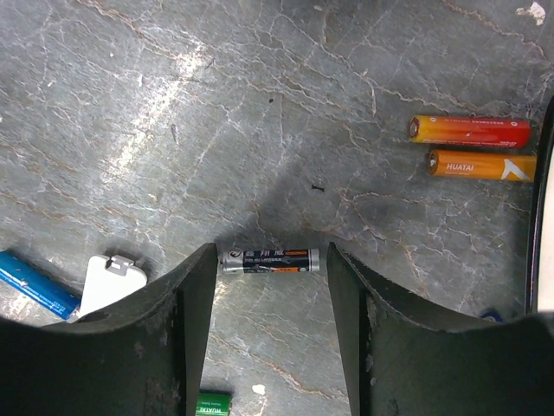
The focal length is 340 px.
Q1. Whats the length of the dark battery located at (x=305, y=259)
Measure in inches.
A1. 1.7 inches.

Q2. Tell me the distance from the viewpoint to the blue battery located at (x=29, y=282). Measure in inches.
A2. 6.0 inches.

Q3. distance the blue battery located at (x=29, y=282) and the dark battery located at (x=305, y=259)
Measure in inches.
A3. 4.9 inches.

